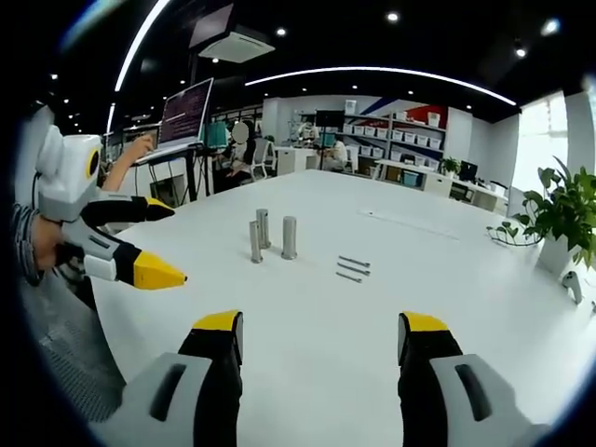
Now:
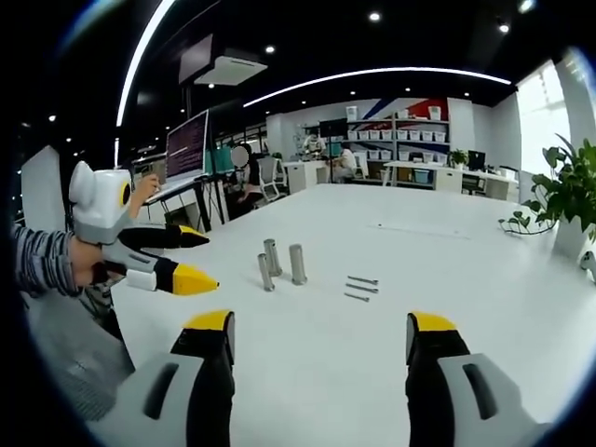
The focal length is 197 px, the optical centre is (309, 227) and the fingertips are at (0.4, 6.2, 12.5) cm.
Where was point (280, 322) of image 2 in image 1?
[269, 296]
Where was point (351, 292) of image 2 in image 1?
[343, 272]
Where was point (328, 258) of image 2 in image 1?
[319, 236]
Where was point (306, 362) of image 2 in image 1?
[297, 341]
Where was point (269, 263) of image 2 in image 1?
[259, 234]
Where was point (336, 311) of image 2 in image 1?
[327, 291]
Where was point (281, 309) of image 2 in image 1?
[270, 284]
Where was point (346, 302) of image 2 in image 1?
[337, 282]
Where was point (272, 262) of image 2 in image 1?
[262, 233]
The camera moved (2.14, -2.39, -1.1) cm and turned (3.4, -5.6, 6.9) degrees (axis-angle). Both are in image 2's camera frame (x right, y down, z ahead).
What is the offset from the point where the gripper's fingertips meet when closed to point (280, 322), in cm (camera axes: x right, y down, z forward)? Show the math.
In image 1: (269, 296)
Lens distortion: small
Corrected for the turn = (269, 296) rotated by (-3.4, 5.6, -6.9) degrees = (297, 312)
Disparity in x = 297 - 280 = 17 px
Pixels from centre = 297 - 309 = -12 px
Depth = (focal length × move right - pixels from centre × move ahead) / disparity = (197 × 2.14 - (-12) × (-1.1)) / 17 = (421.58 - 13.2) / 17 = 408.38 / 17 = 24.0 cm
Right of the camera ≈ -3.9 cm
Down from the camera ≈ 12.7 cm
Offset = (right, down, depth) - fingertips = (-3.9, 12.7, 24.0) - (0.4, 6.2, 12.5) = (-4.3, 6.5, 11.5) cm
Is that point where the fingertips would close? no
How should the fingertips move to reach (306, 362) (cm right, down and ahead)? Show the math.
In image 1: (297, 341)
Lens distortion: large, but it mostly cancels out here
Corrected for the turn = (297, 341) rotated by (-3.4, 5.6, -6.9) degrees = (331, 357)
Disparity in x = 331 - 306 = 25 px
Pixels from centre = 331 - 309 = 22 px
Depth = (focal length × move right - pixels from centre × move ahead) / disparity = (197 × 2.14 - 22 × (-1.1)) / 25 = (421.58 - (-24.2)) / 25 = 445.78 / 25 = 17.8 cm
Right of the camera ≈ -0.3 cm
Down from the camera ≈ 14.7 cm
Offset = (right, down, depth) - fingertips = (-0.3, 14.7, 17.8) - (0.4, 6.2, 12.5) = (-0.7, 8.5, 5.3) cm
Is that point where the fingertips would close? no
